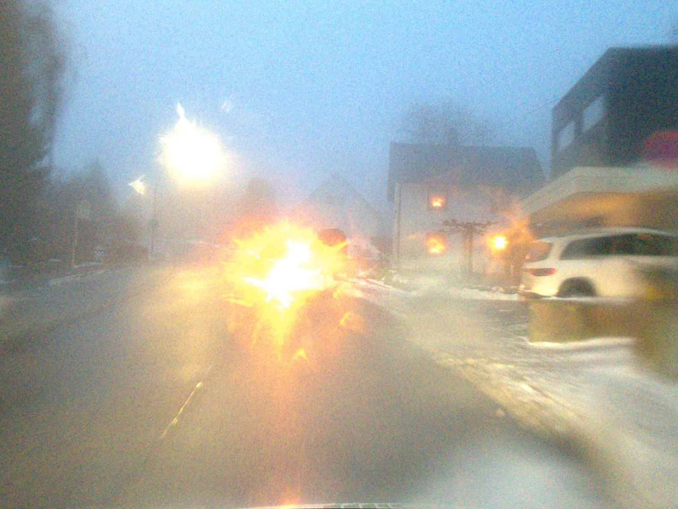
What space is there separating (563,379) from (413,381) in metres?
1.73

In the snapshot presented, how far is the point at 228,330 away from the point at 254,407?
245 inches

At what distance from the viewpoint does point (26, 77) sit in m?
16.8

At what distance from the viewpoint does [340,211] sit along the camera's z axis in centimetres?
7348

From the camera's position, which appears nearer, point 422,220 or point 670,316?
point 670,316

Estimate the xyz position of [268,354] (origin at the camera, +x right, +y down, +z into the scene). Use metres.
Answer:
(-1.07, 1.44, 10.34)

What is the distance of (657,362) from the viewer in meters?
8.07

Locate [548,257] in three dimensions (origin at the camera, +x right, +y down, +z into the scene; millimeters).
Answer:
(4002, 56, 13014)

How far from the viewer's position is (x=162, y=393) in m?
7.49

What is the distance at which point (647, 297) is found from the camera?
8.42 meters

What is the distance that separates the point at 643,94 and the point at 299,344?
9744 millimetres

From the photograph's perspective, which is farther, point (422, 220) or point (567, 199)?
point (422, 220)

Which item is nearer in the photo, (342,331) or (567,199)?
(342,331)

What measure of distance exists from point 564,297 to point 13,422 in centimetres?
925

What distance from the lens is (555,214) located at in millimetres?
18608

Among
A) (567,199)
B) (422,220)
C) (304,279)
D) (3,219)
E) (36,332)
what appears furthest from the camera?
(422,220)

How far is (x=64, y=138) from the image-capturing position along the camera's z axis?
20.0 m

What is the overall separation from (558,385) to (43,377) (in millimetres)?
6114

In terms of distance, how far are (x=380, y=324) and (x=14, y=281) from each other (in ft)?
47.9

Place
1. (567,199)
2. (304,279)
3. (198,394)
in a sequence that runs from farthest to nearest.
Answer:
(304,279)
(567,199)
(198,394)

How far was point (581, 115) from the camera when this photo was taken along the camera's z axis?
17941mm

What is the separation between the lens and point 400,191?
42.2 metres

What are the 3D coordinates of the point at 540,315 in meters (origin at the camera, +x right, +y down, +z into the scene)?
(3.56, 1.02, 12.05)
